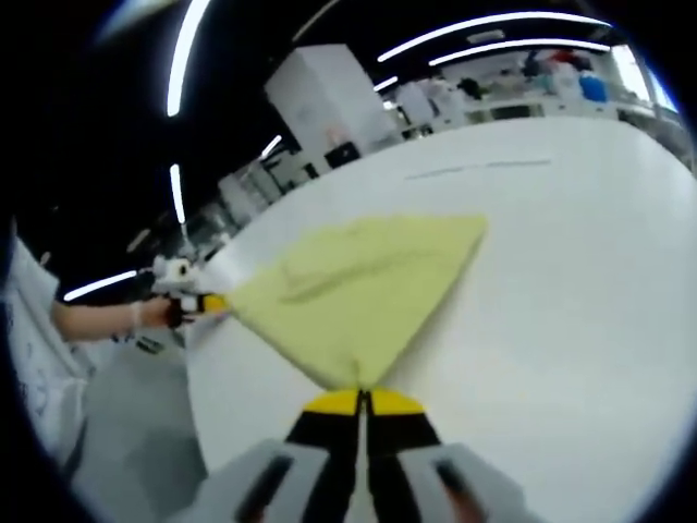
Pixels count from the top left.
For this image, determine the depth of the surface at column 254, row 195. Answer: 5283 mm
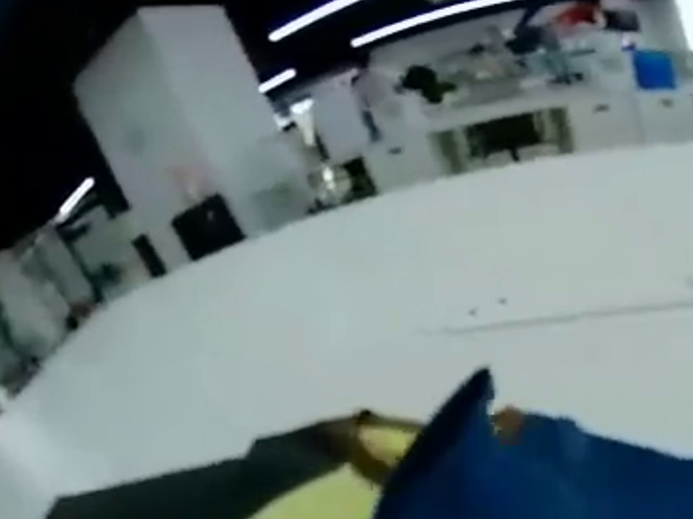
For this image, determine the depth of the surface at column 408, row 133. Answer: 2189 mm
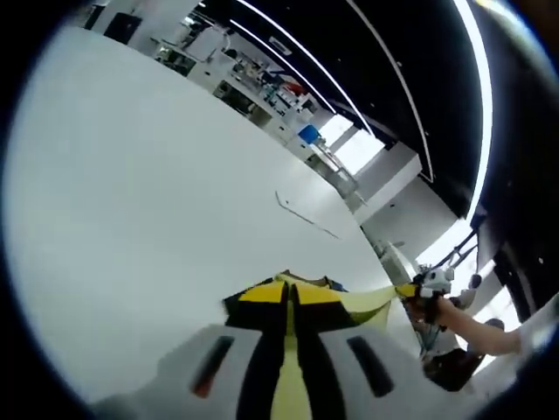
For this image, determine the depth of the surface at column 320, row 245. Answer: 458 mm
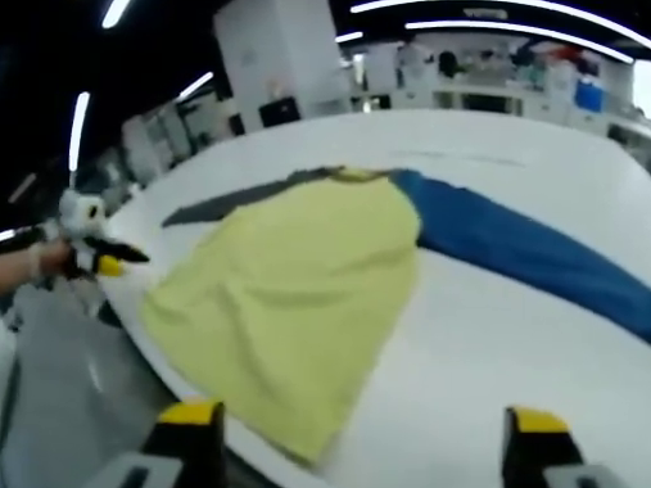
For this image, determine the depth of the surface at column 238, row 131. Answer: 3222 mm
